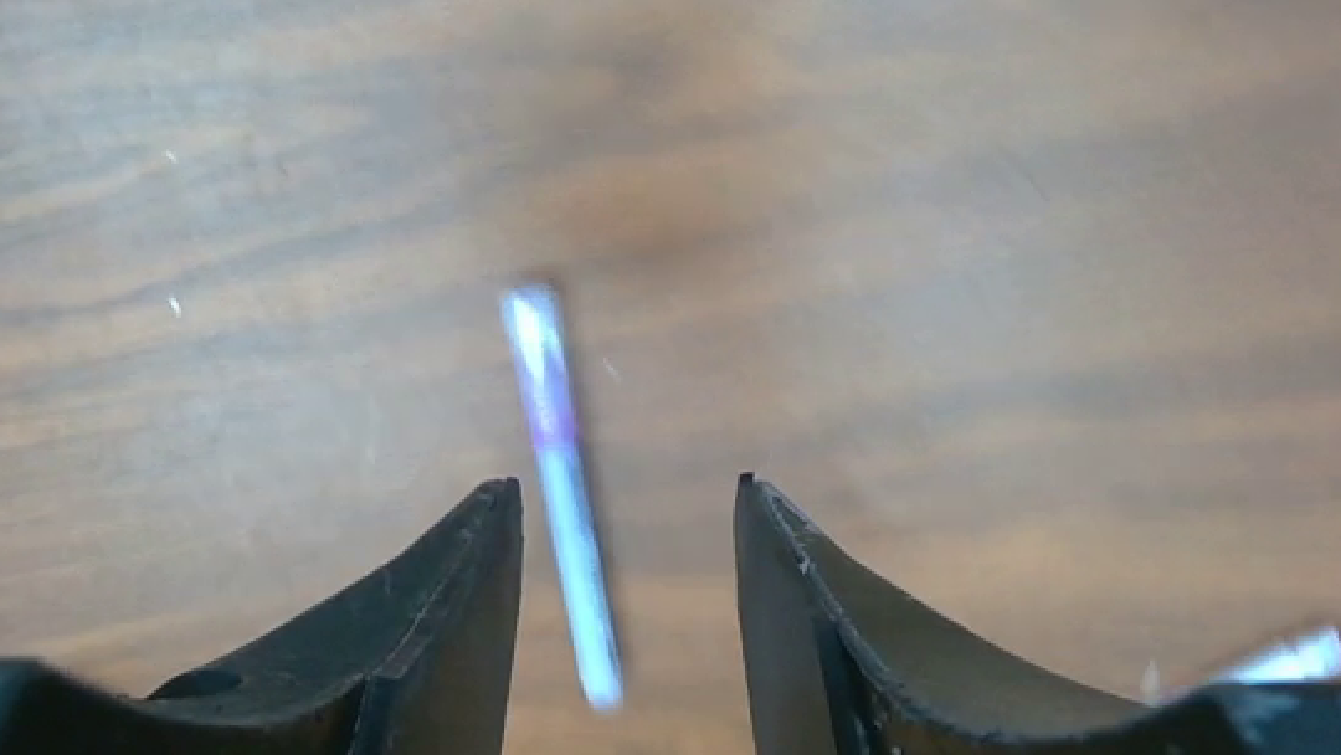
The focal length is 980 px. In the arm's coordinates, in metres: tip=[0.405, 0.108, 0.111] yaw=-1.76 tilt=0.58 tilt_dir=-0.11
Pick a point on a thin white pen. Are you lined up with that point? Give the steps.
Thin white pen: at (532, 324)
Spot straight below the gripper: (651, 336)
Gap right in the image ≈ -0.028 m
Gap up in the image ≈ 0.005 m
Image right, in the arm's axes = (cos(yaw), sin(yaw)) = (cos(-1.76), sin(-1.76)) = (-0.188, -0.982)
Image up, in the arm's axes = (-sin(yaw), cos(yaw)) = (0.982, -0.188)
Move = gap right * image right + gap up * image up = -0.028 * (-0.188, -0.982) + 0.005 * (0.982, -0.188) = (0.010, 0.027) m
Goal = tip + move = (0.405, 0.108) + (0.010, 0.027) = (0.415, 0.135) m
Length of the move = sqrt(0.010^2 + 0.027^2) = 0.029 m
Lined up (within 0.02 m)? 0.029 >= 0.02, so no
